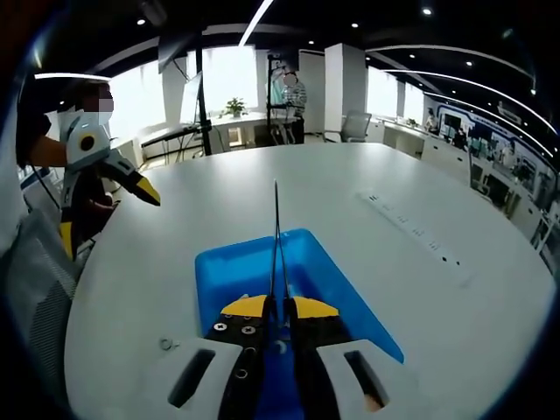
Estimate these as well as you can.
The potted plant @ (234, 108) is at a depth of 2634 millimeters.
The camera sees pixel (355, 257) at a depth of 230 millimeters.
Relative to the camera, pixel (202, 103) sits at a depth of 709 millimeters.
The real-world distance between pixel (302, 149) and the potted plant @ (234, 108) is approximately 2596 millimeters.
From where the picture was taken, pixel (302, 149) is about 684 millimeters away.
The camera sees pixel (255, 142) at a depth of 2719 millimeters.
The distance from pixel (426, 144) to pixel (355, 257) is 2460 millimeters.
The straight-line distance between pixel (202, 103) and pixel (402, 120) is 5166 millimeters.
